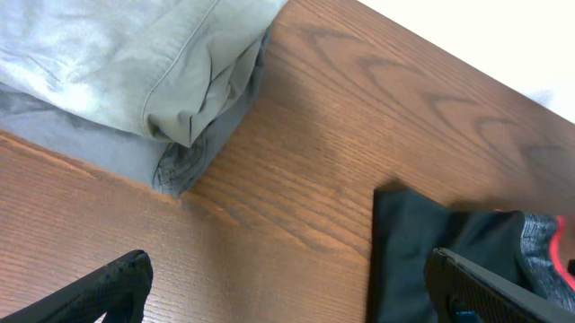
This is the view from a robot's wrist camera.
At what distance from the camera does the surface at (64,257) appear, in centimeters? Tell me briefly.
In camera coordinates, the surface at (64,257) has a depth of 23.6 centimeters.
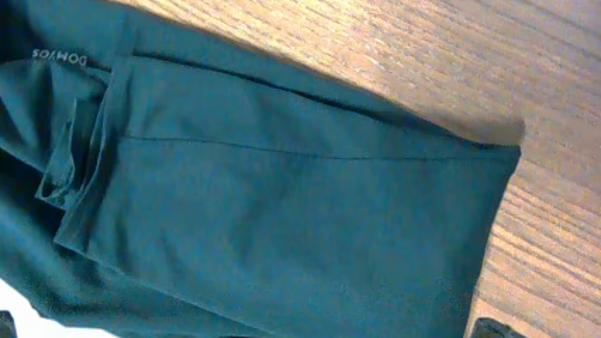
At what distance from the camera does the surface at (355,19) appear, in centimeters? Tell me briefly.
In camera coordinates, the surface at (355,19) has a depth of 29.3 centimeters.
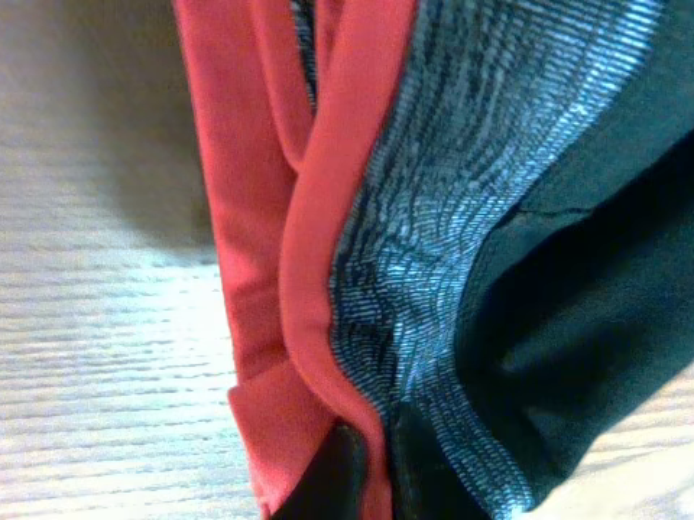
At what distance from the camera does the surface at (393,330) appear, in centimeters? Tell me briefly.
In camera coordinates, the surface at (393,330) has a depth of 9.4 centimeters.
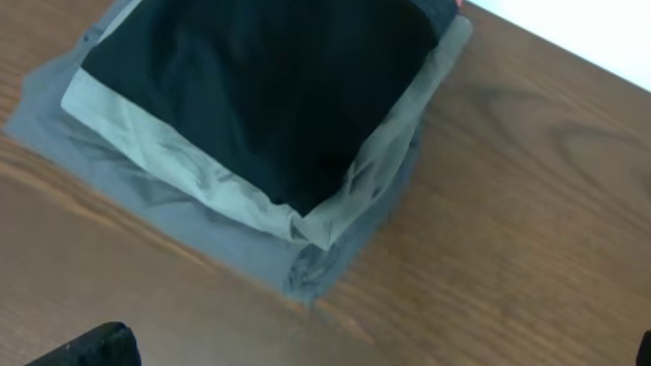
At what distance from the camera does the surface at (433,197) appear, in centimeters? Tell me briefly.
In camera coordinates, the surface at (433,197) has a depth of 47.6 centimeters.
